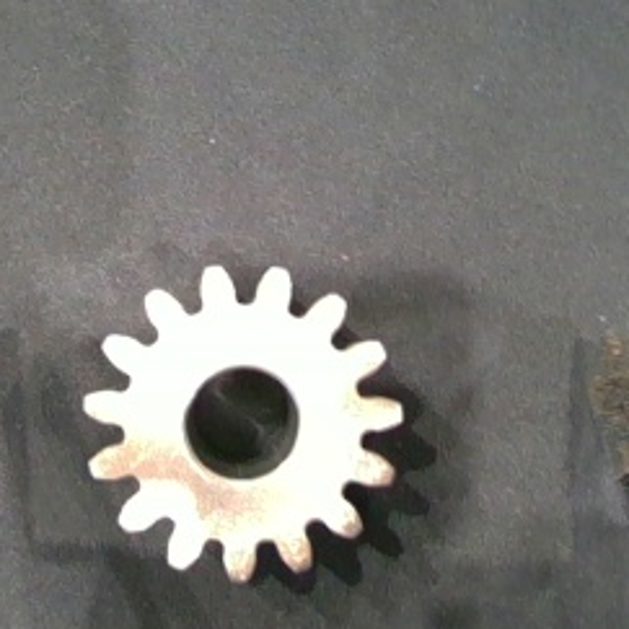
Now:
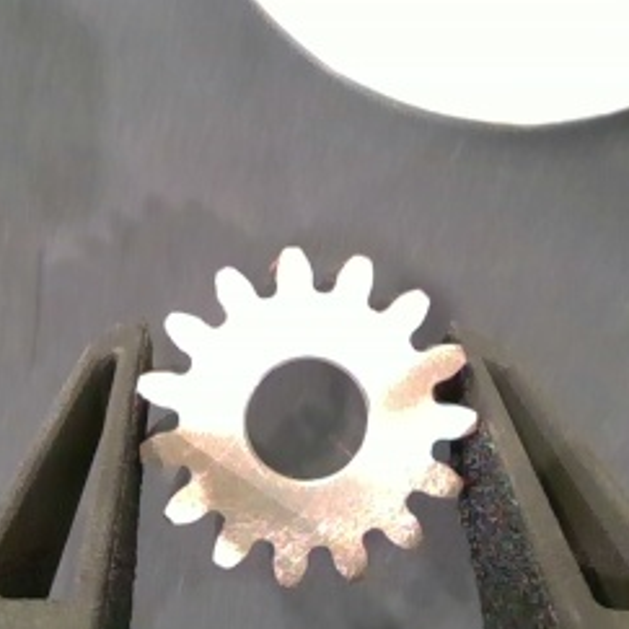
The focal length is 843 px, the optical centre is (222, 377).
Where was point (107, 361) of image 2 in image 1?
on the gripper
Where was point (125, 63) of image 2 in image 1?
out of view
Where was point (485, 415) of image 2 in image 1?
on the gripper
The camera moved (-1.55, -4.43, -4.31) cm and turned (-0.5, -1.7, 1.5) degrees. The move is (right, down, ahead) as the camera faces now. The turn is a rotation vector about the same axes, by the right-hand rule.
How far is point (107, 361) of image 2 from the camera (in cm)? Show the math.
In image 1: it moves with the camera, so can't triangulate
Depth by eye ≈ 10.8 cm
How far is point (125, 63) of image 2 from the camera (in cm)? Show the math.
In image 1: out of view, so can't triangulate
Depth by eye ≈ 18.0 cm
